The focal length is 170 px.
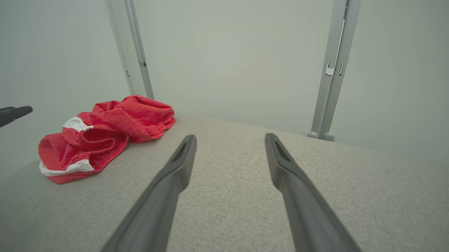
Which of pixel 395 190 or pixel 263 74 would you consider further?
pixel 263 74

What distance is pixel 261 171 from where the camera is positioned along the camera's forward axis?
0.983ft

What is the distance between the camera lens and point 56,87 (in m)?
0.68

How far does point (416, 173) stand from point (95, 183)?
566 mm

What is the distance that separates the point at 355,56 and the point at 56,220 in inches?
31.65

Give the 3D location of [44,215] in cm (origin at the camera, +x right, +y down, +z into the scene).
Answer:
(-28.5, 14.4, 25.6)

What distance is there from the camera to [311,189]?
69mm

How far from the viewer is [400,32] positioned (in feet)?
1.49

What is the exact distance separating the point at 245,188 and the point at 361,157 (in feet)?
0.83

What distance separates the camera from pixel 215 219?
0.23 m

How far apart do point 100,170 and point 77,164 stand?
0.04 m

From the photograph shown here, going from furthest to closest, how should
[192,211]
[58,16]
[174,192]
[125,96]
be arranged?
[125,96]
[58,16]
[192,211]
[174,192]

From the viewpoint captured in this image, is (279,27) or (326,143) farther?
(279,27)

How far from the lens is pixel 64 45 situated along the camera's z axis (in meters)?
0.67

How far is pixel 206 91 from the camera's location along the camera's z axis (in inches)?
33.12

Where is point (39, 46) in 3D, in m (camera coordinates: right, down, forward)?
(-0.694, -0.293, 0.605)

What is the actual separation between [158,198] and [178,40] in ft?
2.84

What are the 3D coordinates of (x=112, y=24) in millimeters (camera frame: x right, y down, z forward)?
(-541, -487, 813)

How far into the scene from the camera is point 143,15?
0.83 m

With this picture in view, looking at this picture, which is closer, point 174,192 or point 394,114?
point 174,192

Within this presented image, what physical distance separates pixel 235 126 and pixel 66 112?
0.76 meters

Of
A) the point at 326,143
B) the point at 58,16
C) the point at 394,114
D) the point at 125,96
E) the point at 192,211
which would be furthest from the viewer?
the point at 125,96

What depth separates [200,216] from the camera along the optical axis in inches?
9.03
